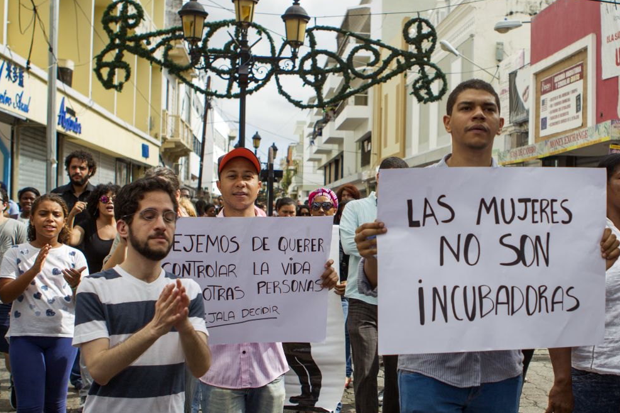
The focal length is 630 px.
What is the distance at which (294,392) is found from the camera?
5.25 metres

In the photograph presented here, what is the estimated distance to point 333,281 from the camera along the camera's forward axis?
3.25 m

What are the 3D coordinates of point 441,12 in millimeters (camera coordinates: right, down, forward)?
(5654, -8356, 27492)

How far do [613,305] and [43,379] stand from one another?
3.29 metres

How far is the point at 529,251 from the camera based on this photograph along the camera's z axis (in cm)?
255

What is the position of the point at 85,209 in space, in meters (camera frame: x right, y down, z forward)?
(-2.02, 0.02, 5.64)

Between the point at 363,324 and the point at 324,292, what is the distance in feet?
4.84

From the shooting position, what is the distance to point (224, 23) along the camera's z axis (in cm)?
924

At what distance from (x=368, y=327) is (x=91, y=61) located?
49.7ft

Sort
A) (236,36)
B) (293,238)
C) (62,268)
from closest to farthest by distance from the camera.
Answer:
(293,238)
(62,268)
(236,36)

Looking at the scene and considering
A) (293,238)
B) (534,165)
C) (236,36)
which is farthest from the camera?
(534,165)

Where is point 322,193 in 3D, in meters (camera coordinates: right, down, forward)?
(0.15, -0.16, 7.68)

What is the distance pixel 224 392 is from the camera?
2.94 metres

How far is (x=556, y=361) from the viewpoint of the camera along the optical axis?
8.87ft

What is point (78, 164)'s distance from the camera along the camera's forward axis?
19.4ft

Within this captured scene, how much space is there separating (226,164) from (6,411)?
3.78 meters

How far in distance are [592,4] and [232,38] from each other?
29.0 feet

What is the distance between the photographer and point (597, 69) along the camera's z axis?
1365 centimetres

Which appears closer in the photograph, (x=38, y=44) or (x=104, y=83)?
(x=104, y=83)

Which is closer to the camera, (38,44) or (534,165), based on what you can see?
(38,44)

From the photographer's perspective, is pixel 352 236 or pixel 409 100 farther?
pixel 409 100

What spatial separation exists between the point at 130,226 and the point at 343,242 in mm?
2490

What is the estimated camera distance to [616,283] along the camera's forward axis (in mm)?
2885
